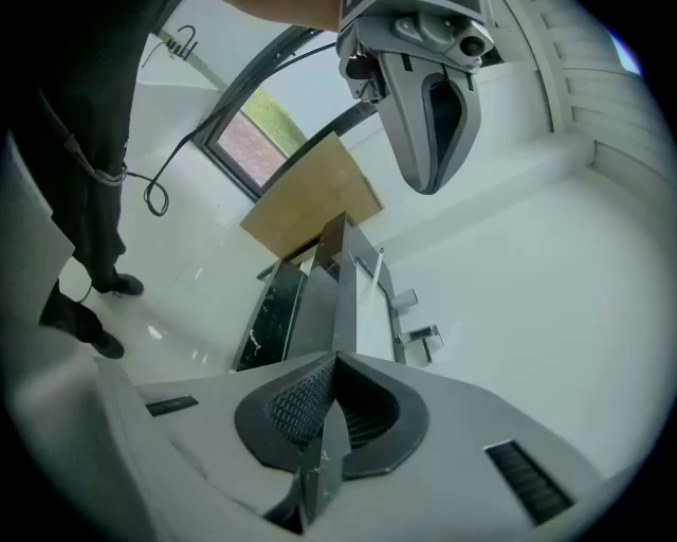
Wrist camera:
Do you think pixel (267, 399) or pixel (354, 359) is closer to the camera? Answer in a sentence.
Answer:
Pixel (267, 399) is nearer the lens.
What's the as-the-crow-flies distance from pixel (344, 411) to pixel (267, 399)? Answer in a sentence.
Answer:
They're about 6.8 cm apart.
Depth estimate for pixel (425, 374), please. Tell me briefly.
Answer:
7.3 cm, roughly.
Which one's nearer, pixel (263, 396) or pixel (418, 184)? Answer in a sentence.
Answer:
It looks like pixel (263, 396) is nearer.
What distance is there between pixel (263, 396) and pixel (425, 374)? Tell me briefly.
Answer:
About 8.2 cm.
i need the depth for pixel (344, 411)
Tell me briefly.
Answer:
Approximately 9.0 cm.
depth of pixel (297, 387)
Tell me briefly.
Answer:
About 6.8 cm.
